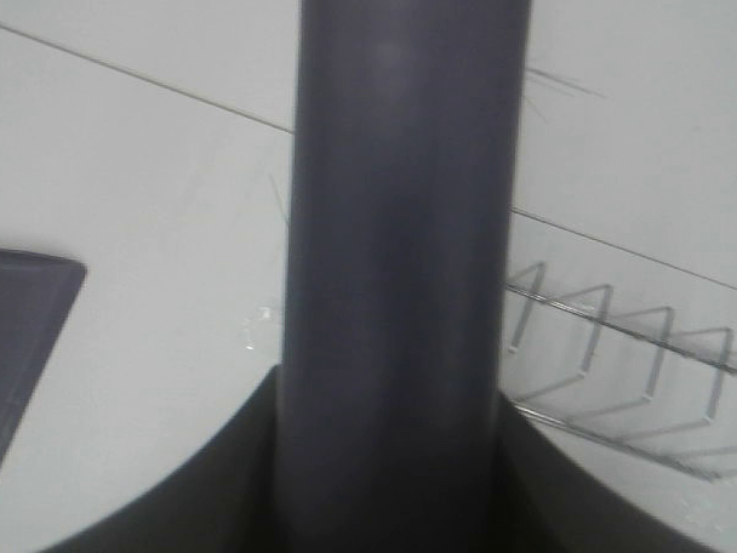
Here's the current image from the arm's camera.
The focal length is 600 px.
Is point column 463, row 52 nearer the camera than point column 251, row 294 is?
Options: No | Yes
Yes
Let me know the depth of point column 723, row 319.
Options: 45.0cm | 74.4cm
45.0cm
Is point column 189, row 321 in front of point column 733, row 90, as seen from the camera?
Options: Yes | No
Yes
